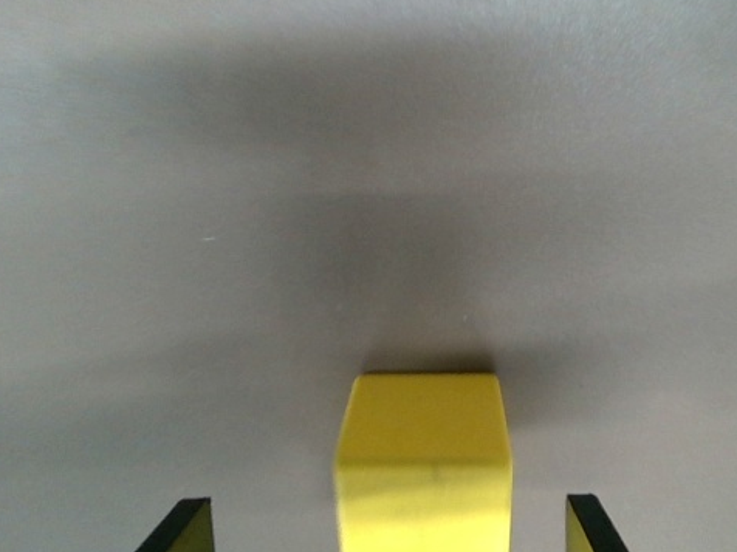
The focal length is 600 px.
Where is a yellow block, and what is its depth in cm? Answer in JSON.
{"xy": [421, 480], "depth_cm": 16.9}
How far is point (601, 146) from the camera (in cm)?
18.1
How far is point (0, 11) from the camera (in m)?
0.172
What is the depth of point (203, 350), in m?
0.213
